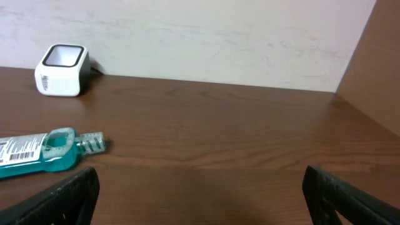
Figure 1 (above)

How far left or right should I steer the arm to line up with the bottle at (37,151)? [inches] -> Left 8.2 inches.
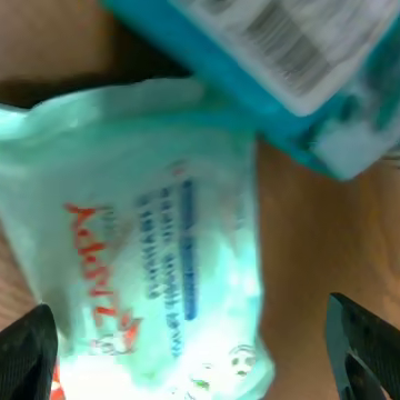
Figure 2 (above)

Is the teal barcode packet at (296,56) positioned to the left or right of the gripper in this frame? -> Right.
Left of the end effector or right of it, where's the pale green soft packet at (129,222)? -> Left.
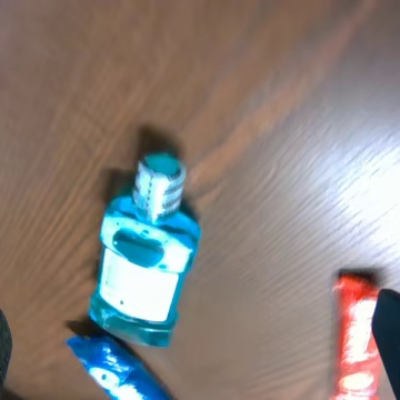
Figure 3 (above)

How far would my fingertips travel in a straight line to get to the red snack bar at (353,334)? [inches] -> 8.9 inches.
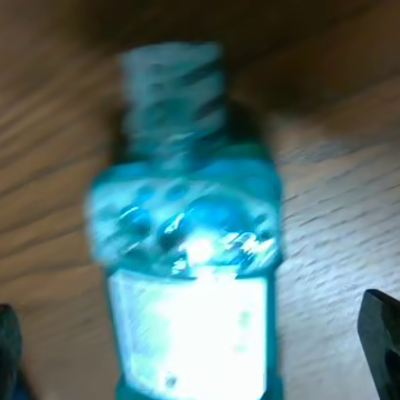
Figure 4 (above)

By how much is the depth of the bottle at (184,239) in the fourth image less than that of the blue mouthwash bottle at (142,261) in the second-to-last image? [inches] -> 5.9 inches.
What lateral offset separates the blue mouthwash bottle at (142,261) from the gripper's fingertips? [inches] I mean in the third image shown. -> Left 1.1 inches.
